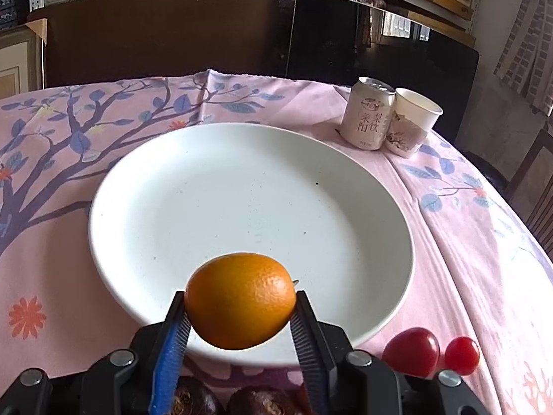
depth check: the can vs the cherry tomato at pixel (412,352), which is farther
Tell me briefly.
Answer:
The can sits farther back.
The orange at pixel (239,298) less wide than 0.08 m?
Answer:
Yes
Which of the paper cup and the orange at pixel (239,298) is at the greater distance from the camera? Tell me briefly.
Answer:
The paper cup is more distant.
